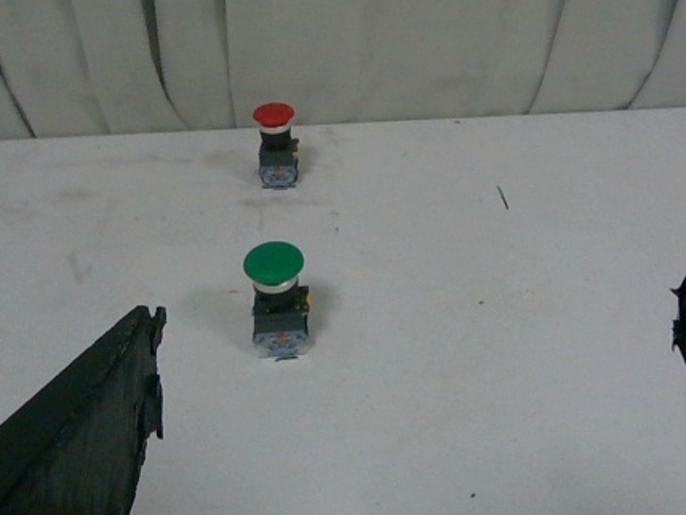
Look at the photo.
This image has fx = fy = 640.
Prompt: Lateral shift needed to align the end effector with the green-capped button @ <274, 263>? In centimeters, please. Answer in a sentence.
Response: To line the gripper up with the green-capped button @ <274, 263>, it needs to move 5.2 cm left.

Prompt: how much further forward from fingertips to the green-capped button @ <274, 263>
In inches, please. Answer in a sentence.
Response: Depth-wise, along the approach, the green-capped button @ <274, 263> lies in front of the fingers by 9.6 in.

